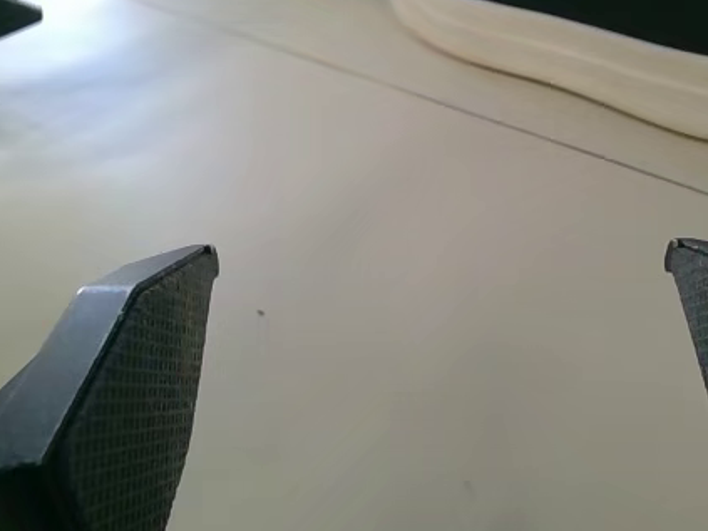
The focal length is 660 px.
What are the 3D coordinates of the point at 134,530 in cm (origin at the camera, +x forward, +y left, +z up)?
(7.0, 2.3, -2.7)

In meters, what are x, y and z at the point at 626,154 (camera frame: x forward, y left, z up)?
(0.301, -0.128, 0.052)

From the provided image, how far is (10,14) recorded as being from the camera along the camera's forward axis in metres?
0.315

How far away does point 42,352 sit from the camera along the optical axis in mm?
69

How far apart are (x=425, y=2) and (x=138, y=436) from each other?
1.182 ft

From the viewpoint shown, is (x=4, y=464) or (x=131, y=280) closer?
(x=4, y=464)

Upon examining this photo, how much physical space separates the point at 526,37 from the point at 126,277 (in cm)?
31.0

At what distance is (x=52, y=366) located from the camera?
67mm

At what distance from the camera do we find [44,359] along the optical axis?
2.67 inches

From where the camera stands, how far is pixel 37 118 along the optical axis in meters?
0.360

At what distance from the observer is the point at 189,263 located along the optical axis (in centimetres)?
9.4

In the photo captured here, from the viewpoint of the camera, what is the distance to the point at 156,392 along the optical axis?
77 millimetres

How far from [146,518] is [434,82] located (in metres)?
0.336

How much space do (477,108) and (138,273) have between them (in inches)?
11.49

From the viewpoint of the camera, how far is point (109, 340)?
0.069m

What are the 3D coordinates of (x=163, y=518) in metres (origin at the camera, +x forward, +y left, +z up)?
(0.078, 0.022, -0.029)

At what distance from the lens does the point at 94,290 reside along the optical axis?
77mm
